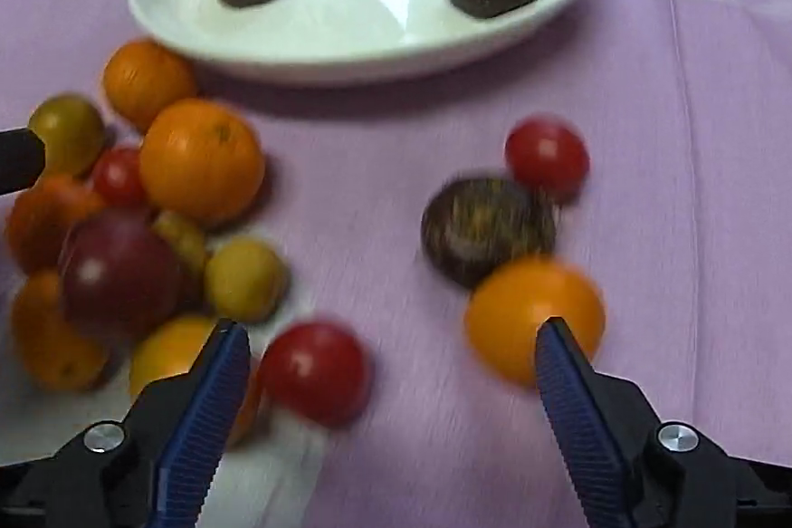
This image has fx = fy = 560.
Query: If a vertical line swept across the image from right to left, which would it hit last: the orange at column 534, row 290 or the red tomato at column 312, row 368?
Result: The red tomato.
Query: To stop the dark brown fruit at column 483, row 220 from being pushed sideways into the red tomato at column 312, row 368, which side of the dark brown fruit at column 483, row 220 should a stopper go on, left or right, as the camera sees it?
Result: Left.
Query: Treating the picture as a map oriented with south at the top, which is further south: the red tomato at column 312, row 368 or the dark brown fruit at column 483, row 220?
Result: The dark brown fruit.
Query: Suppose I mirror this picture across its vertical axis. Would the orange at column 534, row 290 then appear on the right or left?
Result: Left.
